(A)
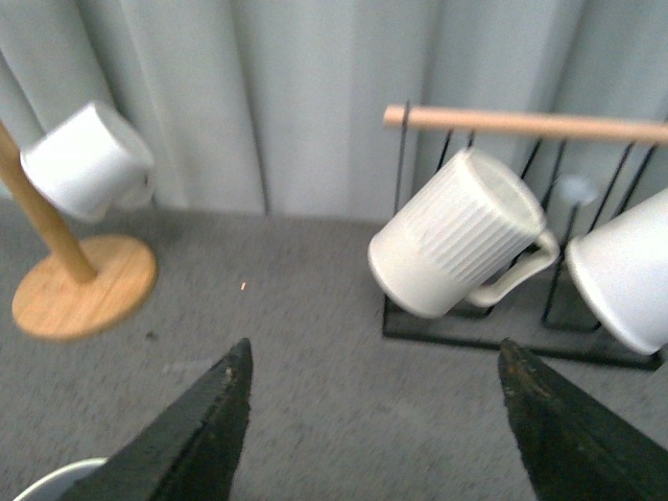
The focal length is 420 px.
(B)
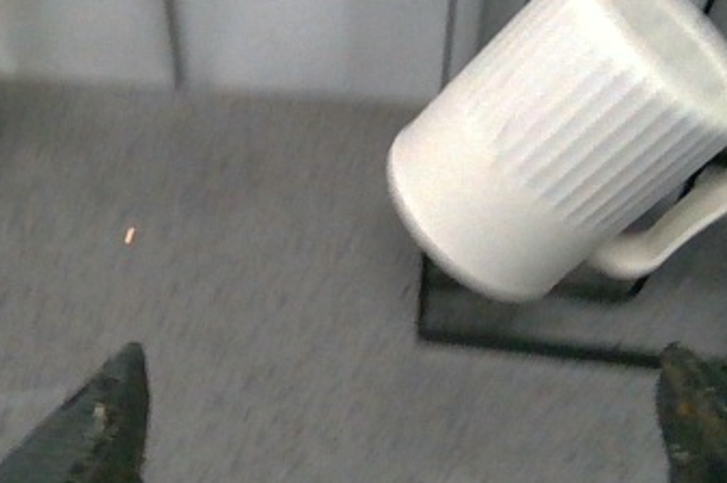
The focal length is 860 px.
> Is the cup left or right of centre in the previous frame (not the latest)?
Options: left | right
right
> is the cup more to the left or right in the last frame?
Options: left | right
right
